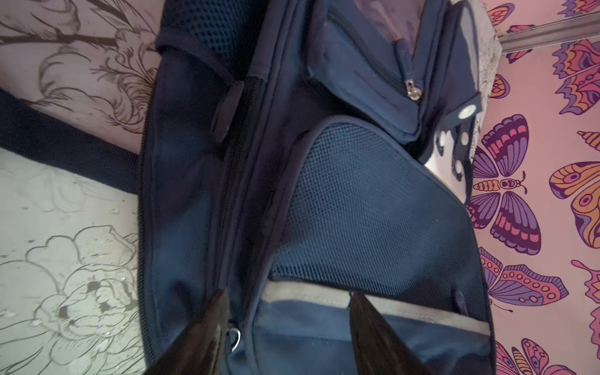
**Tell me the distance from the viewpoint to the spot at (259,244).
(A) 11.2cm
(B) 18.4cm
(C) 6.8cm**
A

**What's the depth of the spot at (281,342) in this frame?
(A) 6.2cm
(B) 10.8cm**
B

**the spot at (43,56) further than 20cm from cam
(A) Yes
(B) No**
B

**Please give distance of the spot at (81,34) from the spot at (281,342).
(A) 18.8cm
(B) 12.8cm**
A

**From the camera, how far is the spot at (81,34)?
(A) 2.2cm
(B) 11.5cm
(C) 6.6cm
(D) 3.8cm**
B

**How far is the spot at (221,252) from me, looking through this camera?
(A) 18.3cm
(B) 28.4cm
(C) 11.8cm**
C

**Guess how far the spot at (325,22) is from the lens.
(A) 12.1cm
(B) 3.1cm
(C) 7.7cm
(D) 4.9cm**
A

